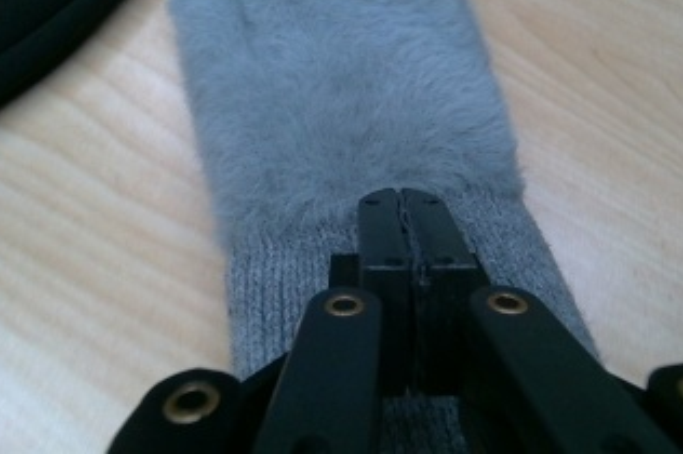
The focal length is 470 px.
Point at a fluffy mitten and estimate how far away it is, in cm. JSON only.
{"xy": [344, 74], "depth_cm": 15.7}
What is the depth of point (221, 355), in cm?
11.9
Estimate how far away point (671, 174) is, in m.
0.156
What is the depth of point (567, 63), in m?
0.172
